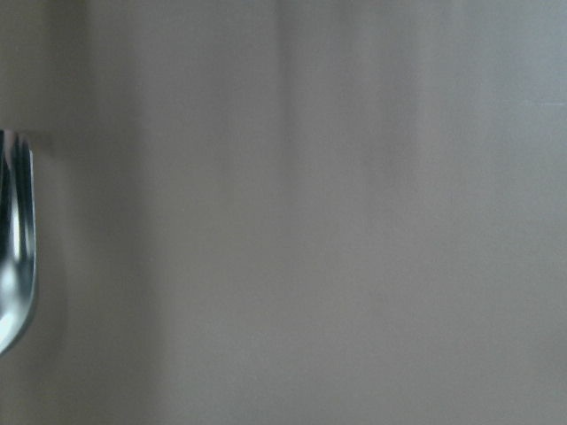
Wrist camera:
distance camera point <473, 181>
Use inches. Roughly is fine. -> 11
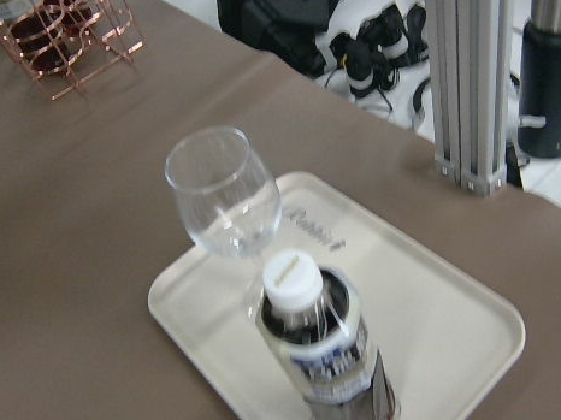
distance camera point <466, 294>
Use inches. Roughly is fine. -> 20
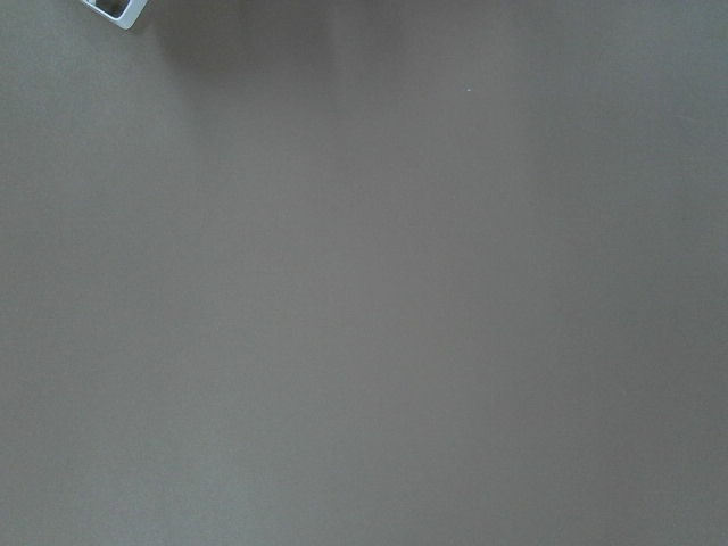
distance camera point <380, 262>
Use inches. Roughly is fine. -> 15
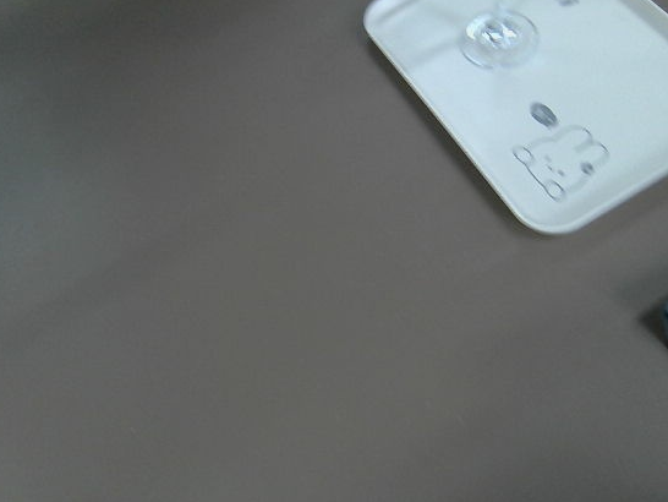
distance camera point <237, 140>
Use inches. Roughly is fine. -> 22
